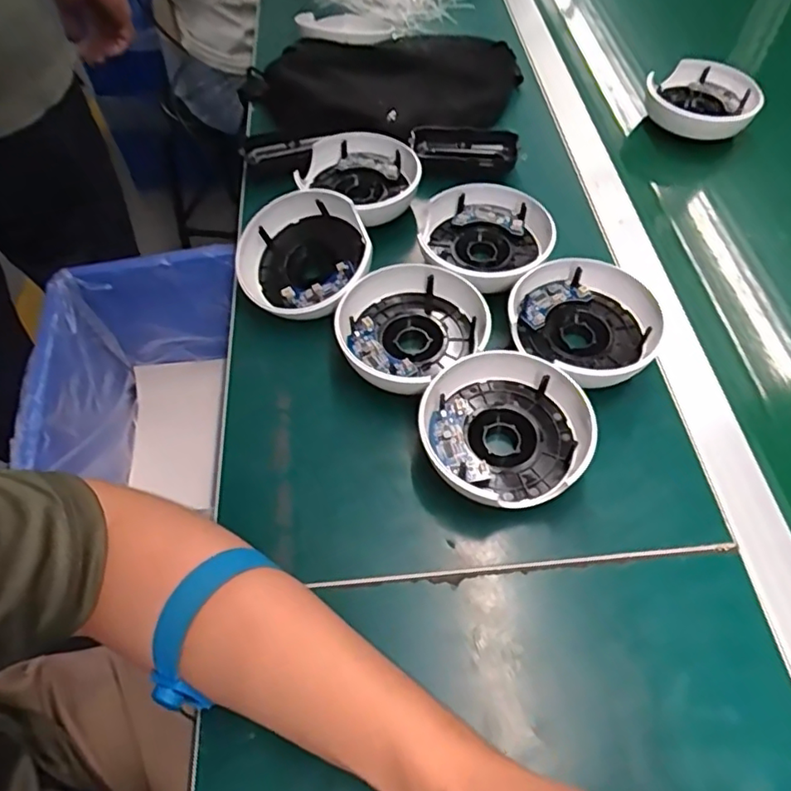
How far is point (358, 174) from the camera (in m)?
0.569
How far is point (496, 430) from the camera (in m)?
0.401
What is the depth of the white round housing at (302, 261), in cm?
50.6
